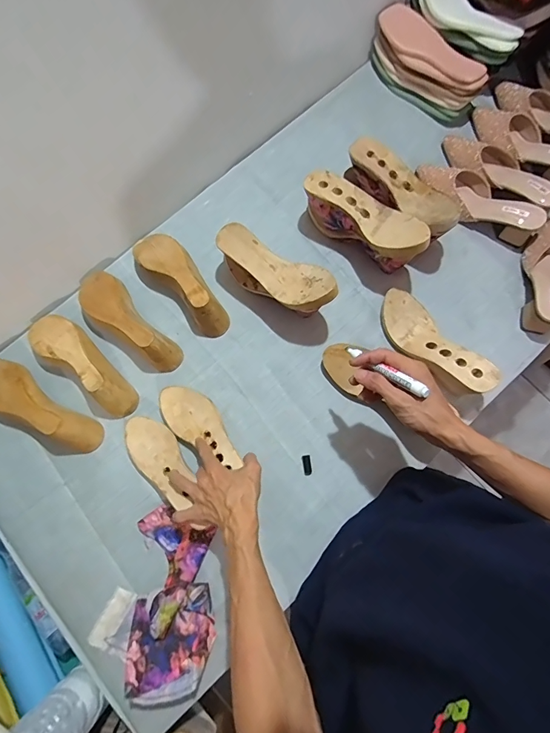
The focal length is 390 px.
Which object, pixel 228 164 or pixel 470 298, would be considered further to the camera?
pixel 228 164

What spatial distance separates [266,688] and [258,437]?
1.261 ft

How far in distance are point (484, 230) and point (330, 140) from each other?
1.282 feet

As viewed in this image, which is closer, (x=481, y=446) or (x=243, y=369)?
(x=481, y=446)

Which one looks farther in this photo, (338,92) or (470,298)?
(338,92)

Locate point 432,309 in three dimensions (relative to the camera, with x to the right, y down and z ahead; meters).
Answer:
(0.304, -0.110, 0.761)

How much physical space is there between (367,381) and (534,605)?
11.80 inches

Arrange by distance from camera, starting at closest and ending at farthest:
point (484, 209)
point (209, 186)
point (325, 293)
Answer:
point (325, 293) → point (484, 209) → point (209, 186)

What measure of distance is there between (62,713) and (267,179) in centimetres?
98.6

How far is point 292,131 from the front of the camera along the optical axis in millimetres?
870

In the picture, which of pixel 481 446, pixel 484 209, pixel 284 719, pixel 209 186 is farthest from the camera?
pixel 209 186

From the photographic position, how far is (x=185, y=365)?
74.2 cm

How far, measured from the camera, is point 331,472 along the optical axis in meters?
0.684

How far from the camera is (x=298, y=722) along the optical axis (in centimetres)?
34.7

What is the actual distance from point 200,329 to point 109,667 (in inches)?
22.58

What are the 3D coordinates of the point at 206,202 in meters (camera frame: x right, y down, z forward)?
(-0.147, -0.350, 0.839)

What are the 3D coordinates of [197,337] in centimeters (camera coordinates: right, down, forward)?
(-15.0, -5.5, 75.7)

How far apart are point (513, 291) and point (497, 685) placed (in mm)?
736

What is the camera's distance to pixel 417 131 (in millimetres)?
905

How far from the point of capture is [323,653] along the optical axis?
0.396m

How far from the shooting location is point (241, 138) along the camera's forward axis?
0.806 m

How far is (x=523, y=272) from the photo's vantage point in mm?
766

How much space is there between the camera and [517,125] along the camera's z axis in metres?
0.819
